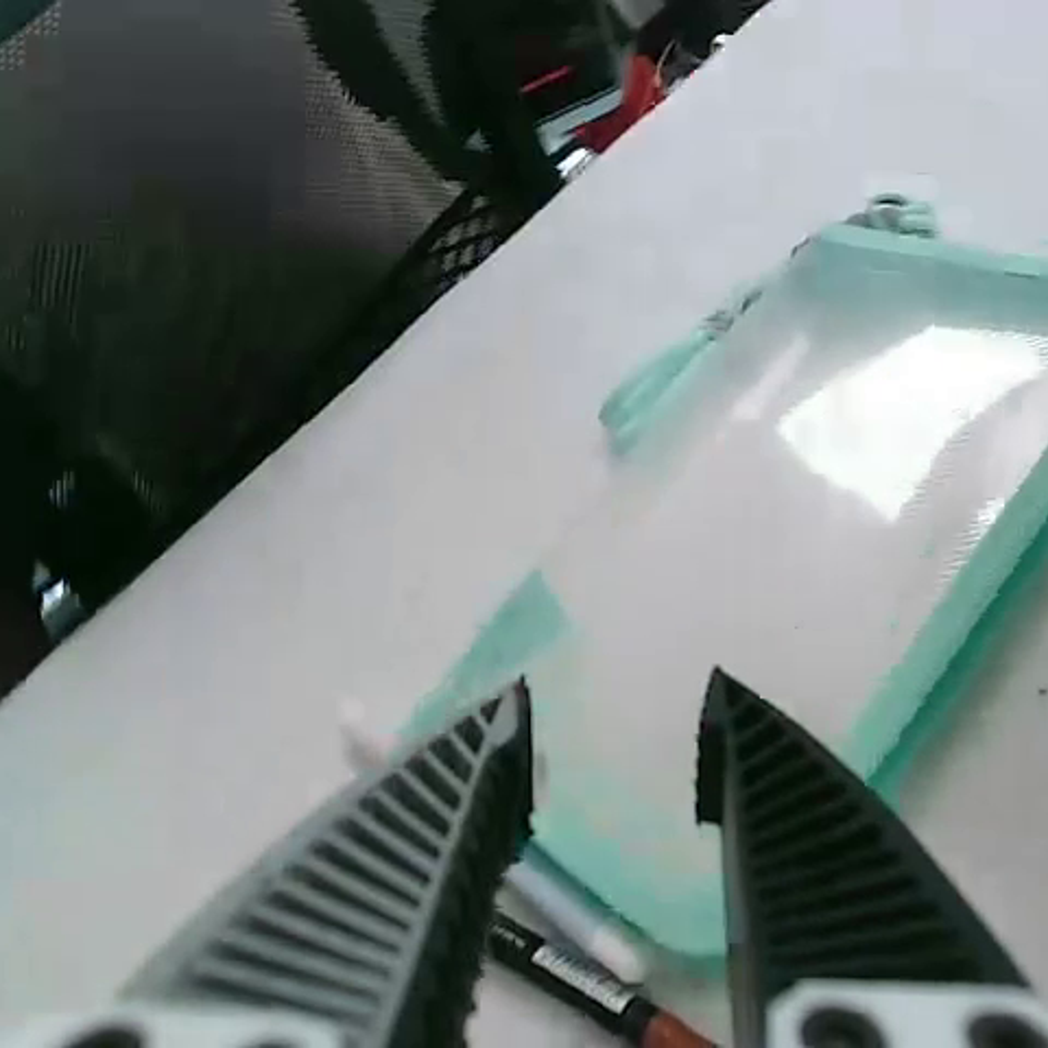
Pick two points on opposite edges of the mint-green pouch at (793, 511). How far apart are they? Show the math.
Real size ~ 21.8 cm
Edges: (557, 860), (971, 249)
Size in pixels = sqrt((971 - 557)**2 + (860 - 249)**2) = 738 px
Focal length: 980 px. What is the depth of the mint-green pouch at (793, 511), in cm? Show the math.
Distance = focal length * real size / size in pixels = 980 * 21.8 / 738 = 28.9 cm
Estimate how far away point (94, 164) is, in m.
0.55
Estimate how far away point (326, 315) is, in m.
0.67
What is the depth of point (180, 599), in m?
0.45
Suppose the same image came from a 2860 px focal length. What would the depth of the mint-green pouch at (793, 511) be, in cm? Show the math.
Distance = focal length * real size / size in pixels = 2860 * 21.8 / 738 = 84.5 cm
